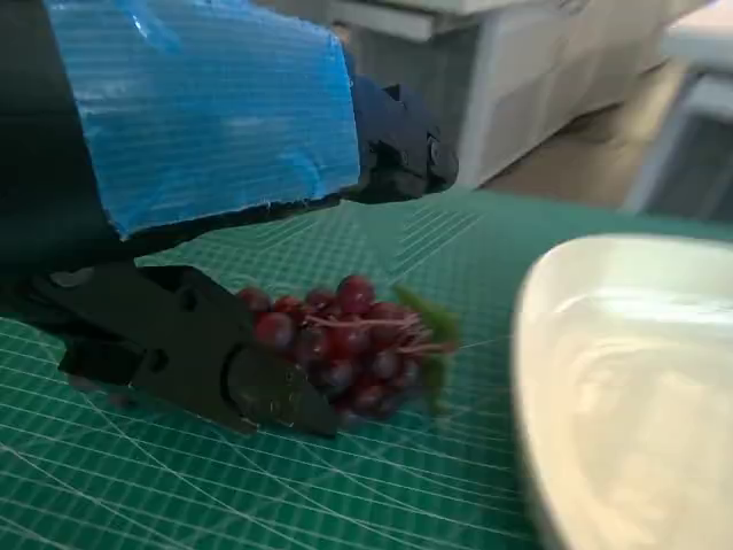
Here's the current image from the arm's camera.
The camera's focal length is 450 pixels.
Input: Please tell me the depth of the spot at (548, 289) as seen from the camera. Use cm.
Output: 25.7 centimeters.
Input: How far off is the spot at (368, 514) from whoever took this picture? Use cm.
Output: 19.6 centimeters.
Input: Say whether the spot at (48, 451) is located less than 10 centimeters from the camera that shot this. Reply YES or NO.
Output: NO.
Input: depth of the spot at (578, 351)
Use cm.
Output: 27.2 centimeters.
